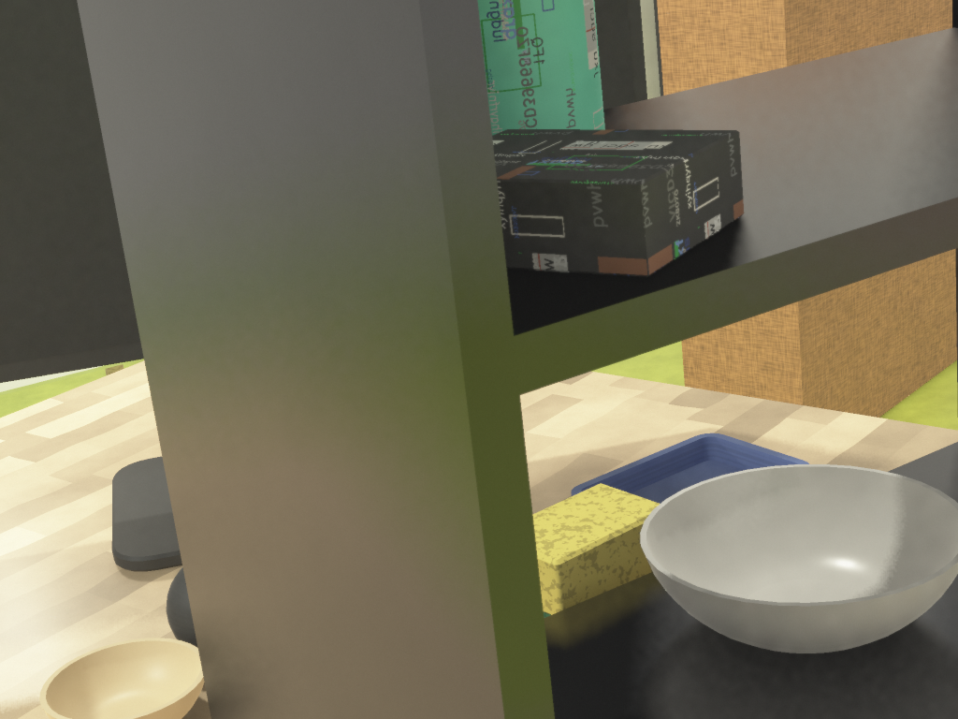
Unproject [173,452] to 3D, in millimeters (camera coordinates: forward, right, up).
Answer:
(653, -126, -38)

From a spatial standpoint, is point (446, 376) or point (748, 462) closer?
point (446, 376)

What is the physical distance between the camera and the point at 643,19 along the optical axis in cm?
401.9

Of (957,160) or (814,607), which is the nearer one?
(957,160)

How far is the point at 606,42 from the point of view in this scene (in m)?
0.996

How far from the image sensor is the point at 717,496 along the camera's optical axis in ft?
2.708

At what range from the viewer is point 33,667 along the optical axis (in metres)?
0.850

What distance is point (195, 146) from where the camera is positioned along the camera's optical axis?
0.546 metres

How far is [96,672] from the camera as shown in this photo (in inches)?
31.61

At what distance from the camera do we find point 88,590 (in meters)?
0.934

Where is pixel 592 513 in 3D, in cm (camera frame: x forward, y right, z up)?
(86.2, 6.2, -8.4)

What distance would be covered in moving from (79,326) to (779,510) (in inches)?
17.40

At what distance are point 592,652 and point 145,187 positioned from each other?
0.322 meters

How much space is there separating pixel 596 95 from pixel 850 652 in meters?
0.302

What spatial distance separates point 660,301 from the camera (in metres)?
0.465

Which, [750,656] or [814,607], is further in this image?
[750,656]

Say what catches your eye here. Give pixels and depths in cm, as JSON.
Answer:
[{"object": "box", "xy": [613, 196], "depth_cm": 47.5}]

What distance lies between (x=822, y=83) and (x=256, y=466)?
35.0cm
